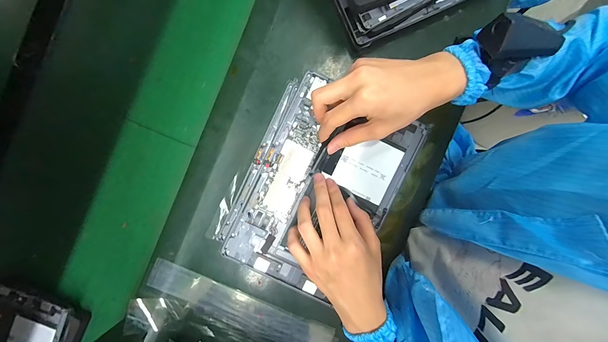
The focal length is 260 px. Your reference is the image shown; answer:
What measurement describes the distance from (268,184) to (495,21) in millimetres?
278

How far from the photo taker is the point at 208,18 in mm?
424

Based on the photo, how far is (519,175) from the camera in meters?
0.276

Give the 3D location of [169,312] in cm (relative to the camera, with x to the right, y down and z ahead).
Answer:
(-21.6, 22.7, 41.0)

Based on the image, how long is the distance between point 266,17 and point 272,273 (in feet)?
1.296

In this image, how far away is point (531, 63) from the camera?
0.260 m

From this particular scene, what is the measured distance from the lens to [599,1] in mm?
653

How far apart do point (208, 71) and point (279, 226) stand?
0.951 ft

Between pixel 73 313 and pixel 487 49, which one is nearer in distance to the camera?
pixel 487 49

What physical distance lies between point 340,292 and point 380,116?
0.191 metres

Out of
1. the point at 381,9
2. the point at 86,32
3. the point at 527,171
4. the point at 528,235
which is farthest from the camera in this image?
the point at 86,32

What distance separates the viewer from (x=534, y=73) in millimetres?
259

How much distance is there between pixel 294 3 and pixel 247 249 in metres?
0.386

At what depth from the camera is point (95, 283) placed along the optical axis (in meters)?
0.436

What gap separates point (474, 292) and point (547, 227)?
8.7 centimetres

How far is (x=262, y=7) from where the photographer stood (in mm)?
421

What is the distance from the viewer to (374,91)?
0.235 m

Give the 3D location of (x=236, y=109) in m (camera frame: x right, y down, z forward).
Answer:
(-0.112, -0.102, 0.425)

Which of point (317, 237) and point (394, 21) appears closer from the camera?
point (317, 237)

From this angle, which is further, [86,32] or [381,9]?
[86,32]

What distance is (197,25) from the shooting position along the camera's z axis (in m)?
0.424

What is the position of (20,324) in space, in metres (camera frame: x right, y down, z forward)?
(-0.466, 0.253, 0.420)

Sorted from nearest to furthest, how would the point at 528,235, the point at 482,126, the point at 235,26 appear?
1. the point at 528,235
2. the point at 235,26
3. the point at 482,126
